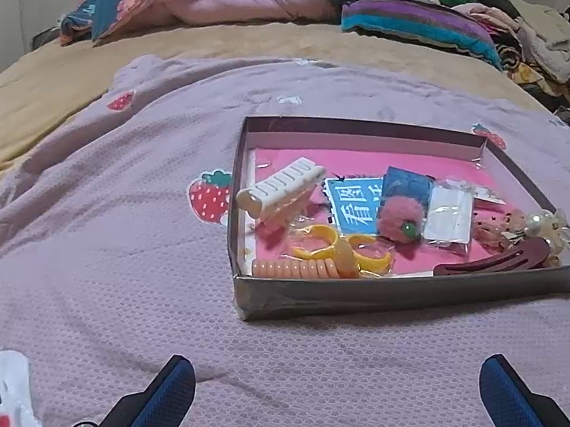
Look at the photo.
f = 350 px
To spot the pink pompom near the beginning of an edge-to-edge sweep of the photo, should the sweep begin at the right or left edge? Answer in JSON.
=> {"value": "right"}
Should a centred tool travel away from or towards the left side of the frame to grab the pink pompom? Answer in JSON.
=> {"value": "away from"}
